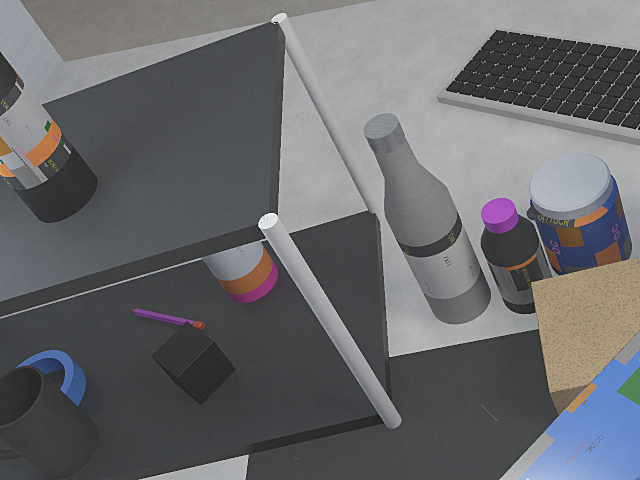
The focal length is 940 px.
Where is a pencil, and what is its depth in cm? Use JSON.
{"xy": [166, 318], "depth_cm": 102.8}
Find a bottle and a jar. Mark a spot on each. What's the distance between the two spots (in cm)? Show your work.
Bottle: pixel (427, 227), depth ≈ 80.6 cm
Jar: pixel (579, 213), depth ≈ 80.4 cm
Difference in the image plane ≈ 13.0 cm
Depth difference = 80.6 - 80.4 = 0.2 cm
Total distance = √(difference in the image plane² + depth difference²) = √(13.0² + 0.2²) = 13.0 cm
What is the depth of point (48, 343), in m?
1.092
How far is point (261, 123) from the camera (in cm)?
75.8
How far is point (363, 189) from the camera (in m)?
0.999
